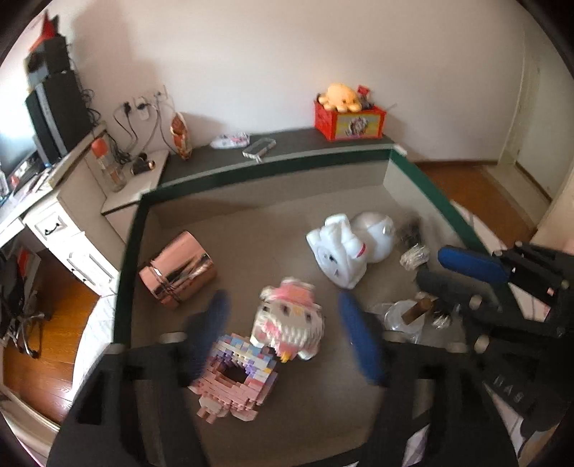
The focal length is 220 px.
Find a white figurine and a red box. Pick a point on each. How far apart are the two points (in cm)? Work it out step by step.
White figurine: at (343, 247), depth ≈ 14.4 cm
Red box: at (365, 124), depth ≈ 92.7 cm
Gap in the image plane ≈ 66.8 cm
Depth gap = 92.7 − 14.4 = 78.3 cm
Straight-line distance = √(gap in the image plane² + depth gap²) = √(66.8² + 78.3²) = 102.9 cm
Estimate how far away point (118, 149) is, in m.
0.846
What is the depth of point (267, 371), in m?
0.113
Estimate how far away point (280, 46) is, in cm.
73.4
